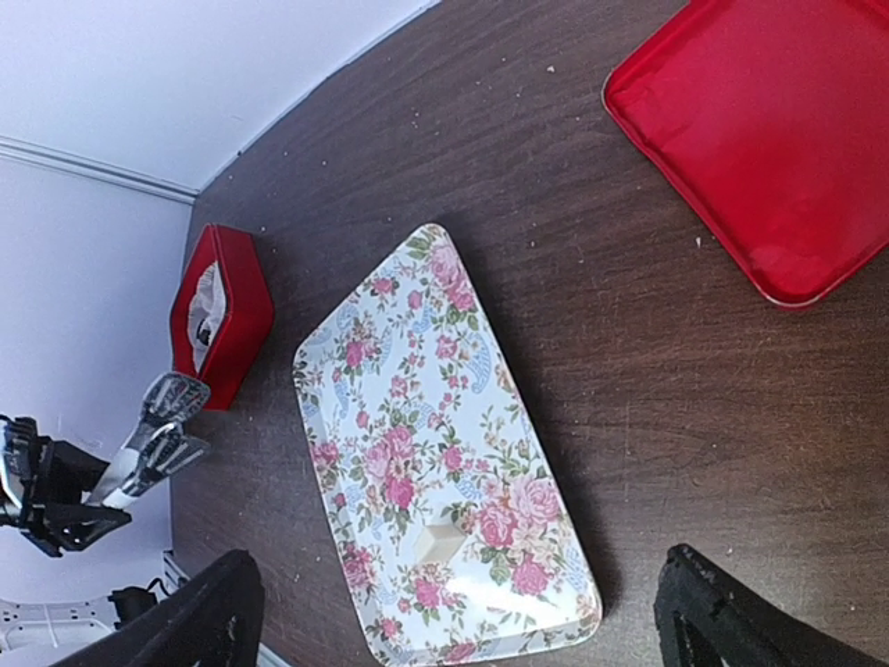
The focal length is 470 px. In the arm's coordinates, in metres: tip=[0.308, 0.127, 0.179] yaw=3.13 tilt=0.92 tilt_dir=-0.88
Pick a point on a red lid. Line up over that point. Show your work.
Red lid: pixel (754, 100)
Going straight down, the gripper lands at: (670, 492)
Gap right in the image: about 0.087 m
Gap up in the image: about 0.203 m
Image right, in the arm's axes = (cos(yaw), sin(yaw)) = (cos(3.13), sin(3.13)) = (-1.000, 0.012)
Image up, in the arm's axes = (-sin(yaw), cos(yaw)) = (-0.012, -1.000)
Move = gap right * image right + gap up * image up = 0.087 * (-1.000, 0.012) + 0.203 * (-0.012, -1.000) = (-0.089, -0.202) m
Goal = tip + move = (0.308, 0.127) + (-0.089, -0.202) = (0.219, -0.075) m
Distance to move = sqrt((-0.089)^2 + (-0.202)^2) = 0.221 m
Lined up already (within 0.02 m)? 0.221 >= 0.02, so no
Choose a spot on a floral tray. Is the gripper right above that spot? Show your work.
Floral tray: pixel (467, 570)
Going straight down, the gripper lands at: (670, 492)
Gap right in the image: about -0.135 m
Gap up in the image: about -0.055 m
Image right, in the arm's axes = (cos(yaw), sin(yaw)) = (cos(3.13), sin(3.13)) = (-1.000, 0.012)
Image up, in the arm's axes = (-sin(yaw), cos(yaw)) = (-0.012, -1.000)
Move = gap right * image right + gap up * image up = -0.135 * (-1.000, 0.012) + (-0.055) * (-0.012, -1.000) = (0.136, 0.053) m
Goal = tip + move = (0.308, 0.127) + (0.136, 0.053) = (0.444, 0.180) m
Distance to move = sqrt(0.136^2 + 0.053^2) = 0.146 m
Lined up (within 0.02 m)? 0.146 >= 0.02, so no
